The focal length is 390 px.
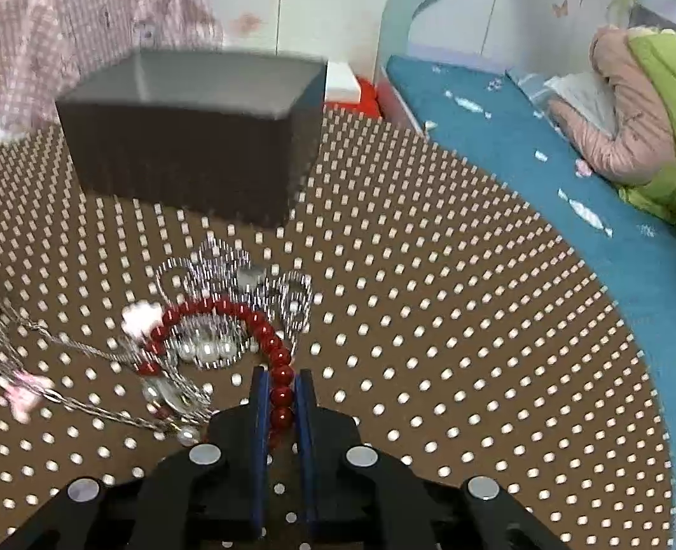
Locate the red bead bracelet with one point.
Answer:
(245,319)

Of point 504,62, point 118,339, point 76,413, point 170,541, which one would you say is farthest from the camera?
point 504,62

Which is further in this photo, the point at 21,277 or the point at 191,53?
the point at 191,53

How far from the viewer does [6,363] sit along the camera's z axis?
0.422 feet

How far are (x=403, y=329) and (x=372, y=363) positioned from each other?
2.4 cm

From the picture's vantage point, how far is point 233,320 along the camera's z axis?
0.512ft

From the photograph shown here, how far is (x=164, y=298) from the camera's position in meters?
0.168

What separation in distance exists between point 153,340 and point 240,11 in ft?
4.652

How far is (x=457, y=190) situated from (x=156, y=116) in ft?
0.639

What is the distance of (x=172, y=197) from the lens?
0.203m

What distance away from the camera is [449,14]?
119.7 centimetres

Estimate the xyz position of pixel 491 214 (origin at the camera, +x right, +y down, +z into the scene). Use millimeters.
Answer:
(104, -40, 247)

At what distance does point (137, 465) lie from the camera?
0.384 feet

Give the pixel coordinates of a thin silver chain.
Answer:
(69, 344)

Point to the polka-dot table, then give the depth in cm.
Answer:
[502,351], 17.5 cm

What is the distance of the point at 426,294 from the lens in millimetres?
192

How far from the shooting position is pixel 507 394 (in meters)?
0.162

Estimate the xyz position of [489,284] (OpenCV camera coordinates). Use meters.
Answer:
(0.083, 0.005, 0.203)

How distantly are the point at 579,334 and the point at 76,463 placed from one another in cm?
25.0

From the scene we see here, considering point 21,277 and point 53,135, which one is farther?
point 53,135
